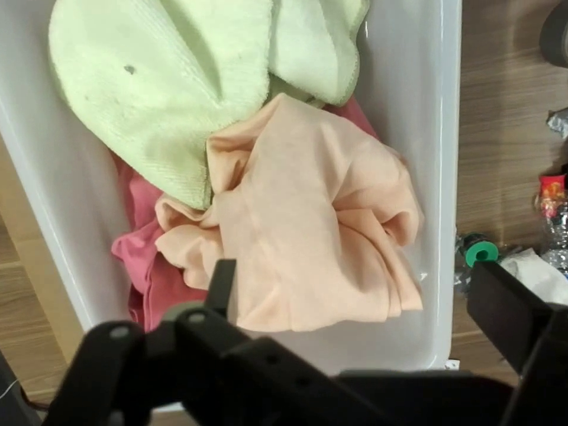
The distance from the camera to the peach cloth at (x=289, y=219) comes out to 25.4 cm.
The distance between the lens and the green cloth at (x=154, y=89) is 28.2 cm.
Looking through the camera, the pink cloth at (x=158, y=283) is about 33.9 cm away.
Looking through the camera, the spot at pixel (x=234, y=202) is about 26.6 cm away.
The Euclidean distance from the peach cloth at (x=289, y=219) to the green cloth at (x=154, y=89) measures 12.5 cm.
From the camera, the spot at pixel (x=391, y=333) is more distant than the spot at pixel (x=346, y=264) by 10.5 cm.
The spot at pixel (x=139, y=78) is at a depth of 28.0 cm.
